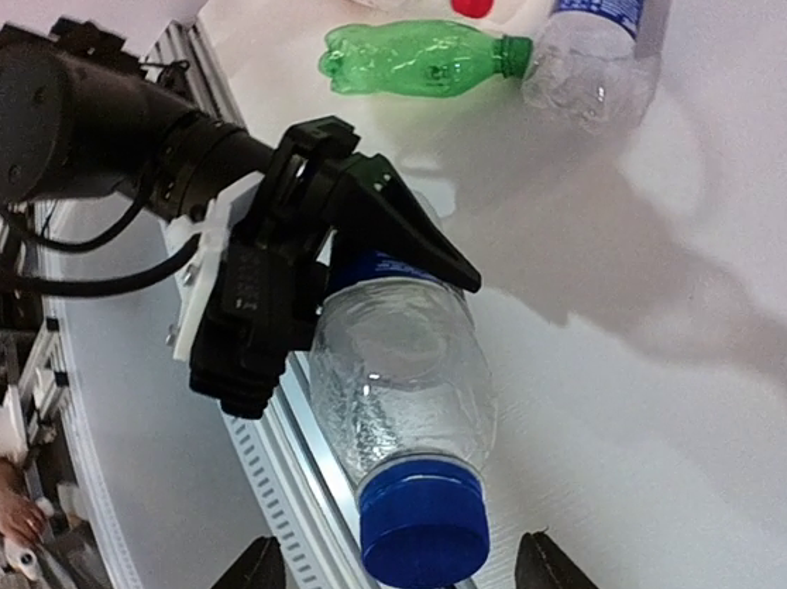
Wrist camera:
To approach the blue-labelled bottle at (597,34) from its side facing away from the gripper, should you come in from the right or left, in the camera's view?
right
Cutting the photo along a vertical line between the green bottle at (413,54) and the blue-labelled bottle at (597,34), which half, left or right, would the blue-labelled bottle at (597,34) end up in?
right
